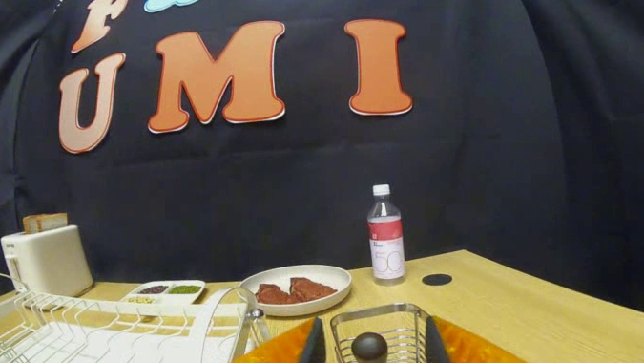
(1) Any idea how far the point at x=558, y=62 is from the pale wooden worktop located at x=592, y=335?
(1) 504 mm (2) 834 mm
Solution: (2)
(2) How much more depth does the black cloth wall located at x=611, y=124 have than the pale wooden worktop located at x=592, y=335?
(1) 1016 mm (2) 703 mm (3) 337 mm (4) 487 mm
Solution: (3)
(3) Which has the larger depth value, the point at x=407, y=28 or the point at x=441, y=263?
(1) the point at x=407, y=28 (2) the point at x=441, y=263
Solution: (1)
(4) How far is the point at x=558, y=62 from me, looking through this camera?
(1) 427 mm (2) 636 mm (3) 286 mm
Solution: (2)
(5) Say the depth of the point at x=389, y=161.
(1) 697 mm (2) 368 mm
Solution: (1)
